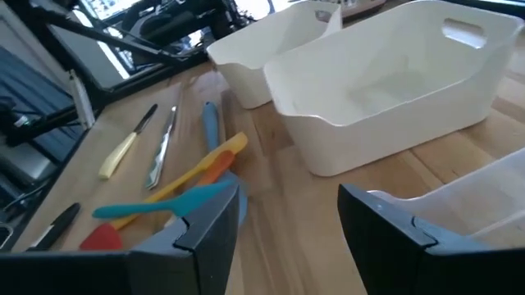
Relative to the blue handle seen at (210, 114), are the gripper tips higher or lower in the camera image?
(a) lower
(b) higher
a
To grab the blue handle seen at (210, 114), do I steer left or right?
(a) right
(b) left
b
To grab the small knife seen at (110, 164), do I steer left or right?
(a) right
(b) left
b
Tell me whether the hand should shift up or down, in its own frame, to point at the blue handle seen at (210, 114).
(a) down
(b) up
a
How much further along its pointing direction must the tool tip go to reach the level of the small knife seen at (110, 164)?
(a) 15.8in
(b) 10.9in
b
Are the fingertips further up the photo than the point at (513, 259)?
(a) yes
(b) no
a
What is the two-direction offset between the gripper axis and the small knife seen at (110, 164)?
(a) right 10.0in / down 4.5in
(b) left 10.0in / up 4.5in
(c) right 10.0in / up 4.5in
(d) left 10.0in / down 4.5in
d
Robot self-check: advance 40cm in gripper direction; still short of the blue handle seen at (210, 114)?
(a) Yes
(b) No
b
